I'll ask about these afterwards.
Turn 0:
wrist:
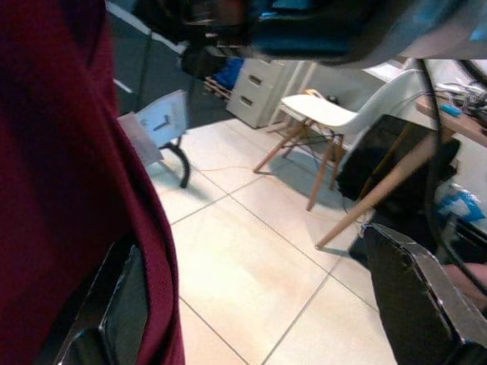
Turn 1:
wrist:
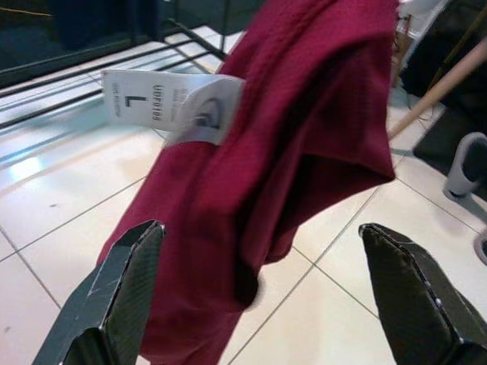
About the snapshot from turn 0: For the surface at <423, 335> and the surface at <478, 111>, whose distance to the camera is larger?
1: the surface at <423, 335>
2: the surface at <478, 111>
2

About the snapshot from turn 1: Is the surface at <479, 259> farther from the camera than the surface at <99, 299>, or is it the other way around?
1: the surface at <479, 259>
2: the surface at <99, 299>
1

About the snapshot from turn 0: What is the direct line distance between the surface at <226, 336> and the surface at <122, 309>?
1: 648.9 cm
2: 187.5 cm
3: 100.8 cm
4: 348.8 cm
3

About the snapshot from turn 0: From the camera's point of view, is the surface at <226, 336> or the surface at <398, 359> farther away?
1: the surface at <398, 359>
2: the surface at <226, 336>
2

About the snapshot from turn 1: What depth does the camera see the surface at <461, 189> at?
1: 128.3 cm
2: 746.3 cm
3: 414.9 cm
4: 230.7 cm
1

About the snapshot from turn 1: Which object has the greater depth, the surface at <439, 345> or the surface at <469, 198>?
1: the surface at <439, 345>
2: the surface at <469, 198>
2

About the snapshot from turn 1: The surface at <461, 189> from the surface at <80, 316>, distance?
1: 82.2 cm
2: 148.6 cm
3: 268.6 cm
2

